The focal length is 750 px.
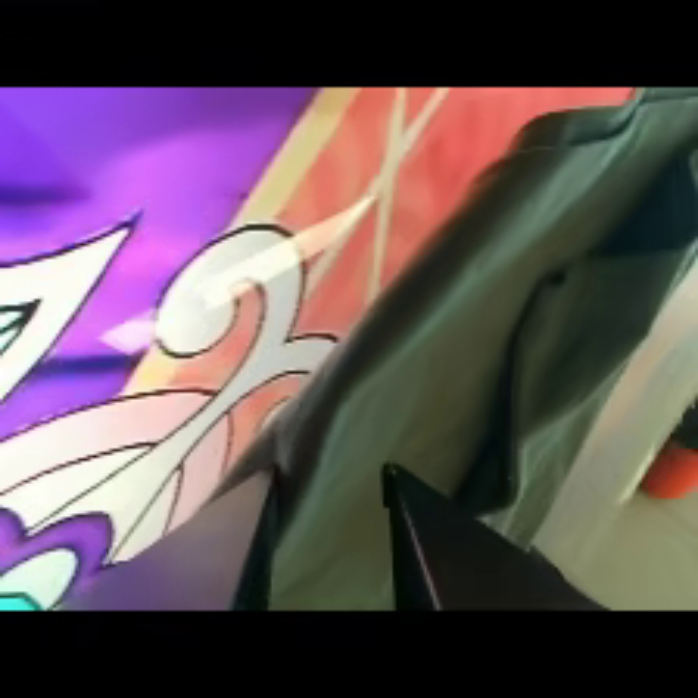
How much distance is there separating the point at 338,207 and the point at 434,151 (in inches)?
1.39

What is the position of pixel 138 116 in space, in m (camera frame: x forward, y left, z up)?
(0.125, 0.031, 0.041)

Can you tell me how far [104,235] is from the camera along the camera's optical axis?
13.3 centimetres

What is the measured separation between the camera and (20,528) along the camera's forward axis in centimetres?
15.3

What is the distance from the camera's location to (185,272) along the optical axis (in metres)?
0.153

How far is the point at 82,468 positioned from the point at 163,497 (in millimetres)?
31

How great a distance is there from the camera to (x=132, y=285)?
0.144m

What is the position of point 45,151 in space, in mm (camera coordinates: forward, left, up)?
(116, 44, 33)

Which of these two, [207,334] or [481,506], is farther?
[481,506]

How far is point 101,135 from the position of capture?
0.399 feet

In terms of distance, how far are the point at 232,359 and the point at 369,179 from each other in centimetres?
5.4

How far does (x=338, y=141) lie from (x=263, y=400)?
0.230ft

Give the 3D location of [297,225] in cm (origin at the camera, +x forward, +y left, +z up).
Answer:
(17.0, 0.6, 3.1)

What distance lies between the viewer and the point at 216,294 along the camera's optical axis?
0.163 m

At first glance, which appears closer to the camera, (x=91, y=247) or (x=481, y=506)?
(x=91, y=247)

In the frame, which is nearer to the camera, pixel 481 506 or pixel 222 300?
pixel 222 300

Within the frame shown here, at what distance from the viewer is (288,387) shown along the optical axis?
0.668ft

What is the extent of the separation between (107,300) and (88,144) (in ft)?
0.103

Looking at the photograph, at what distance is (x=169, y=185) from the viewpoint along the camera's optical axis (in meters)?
0.137

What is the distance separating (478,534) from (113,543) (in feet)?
0.310

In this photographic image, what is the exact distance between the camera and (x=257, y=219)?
6.27 inches
